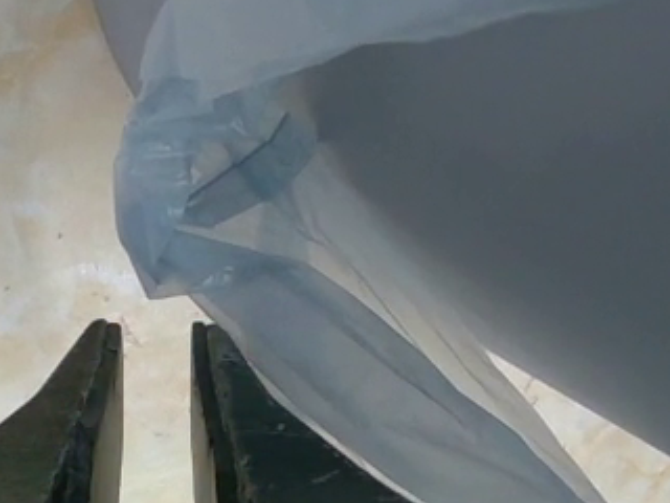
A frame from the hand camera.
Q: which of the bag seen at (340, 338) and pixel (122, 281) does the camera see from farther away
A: The farther one is pixel (122, 281).
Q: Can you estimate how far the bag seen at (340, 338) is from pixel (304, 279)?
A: It comes to 11 mm.
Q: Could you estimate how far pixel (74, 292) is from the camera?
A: Its depth is about 225 mm.
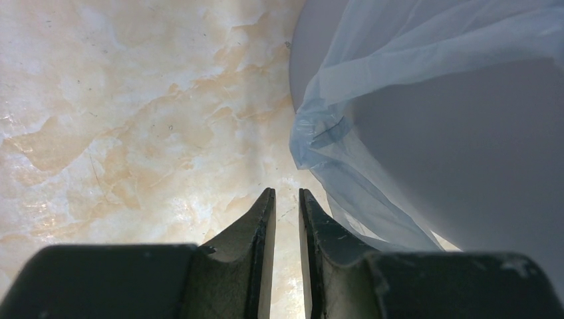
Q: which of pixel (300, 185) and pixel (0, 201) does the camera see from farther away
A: The farther one is pixel (300, 185).
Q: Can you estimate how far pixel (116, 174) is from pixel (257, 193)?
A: It comes to 100 mm.
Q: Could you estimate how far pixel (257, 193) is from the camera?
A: Its depth is about 230 mm.
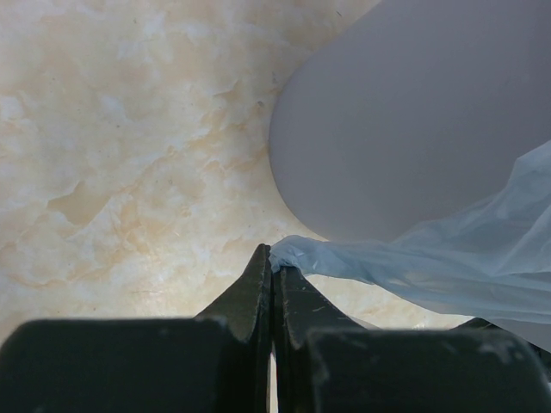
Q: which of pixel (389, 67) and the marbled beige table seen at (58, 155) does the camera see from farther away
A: The farther one is the marbled beige table seen at (58, 155).
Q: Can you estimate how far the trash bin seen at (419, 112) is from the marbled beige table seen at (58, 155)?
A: It comes to 245 mm.
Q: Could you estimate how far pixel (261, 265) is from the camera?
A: Its depth is about 120 mm.
